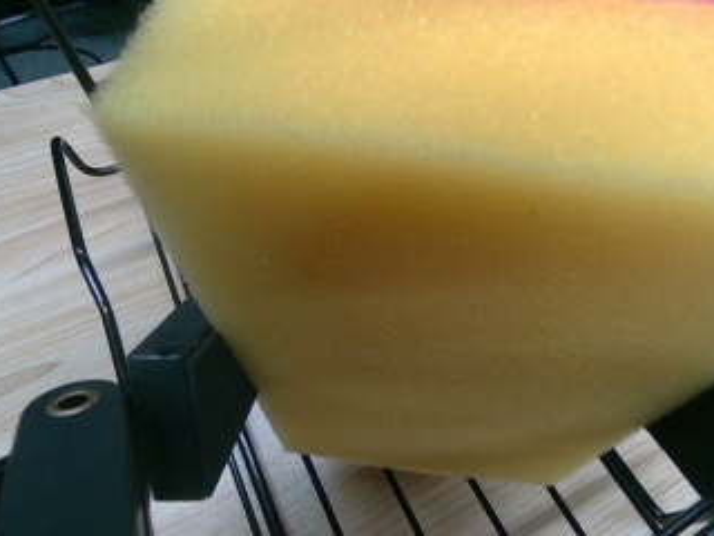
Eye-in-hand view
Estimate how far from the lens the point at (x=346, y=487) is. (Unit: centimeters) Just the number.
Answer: 15.6
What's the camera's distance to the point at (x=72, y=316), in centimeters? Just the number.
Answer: 19.4
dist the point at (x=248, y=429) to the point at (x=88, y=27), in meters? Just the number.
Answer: 1.680
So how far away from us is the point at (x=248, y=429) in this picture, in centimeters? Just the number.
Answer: 16.6
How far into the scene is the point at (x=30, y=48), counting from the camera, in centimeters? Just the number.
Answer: 140.2
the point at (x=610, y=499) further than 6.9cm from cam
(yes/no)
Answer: Yes.
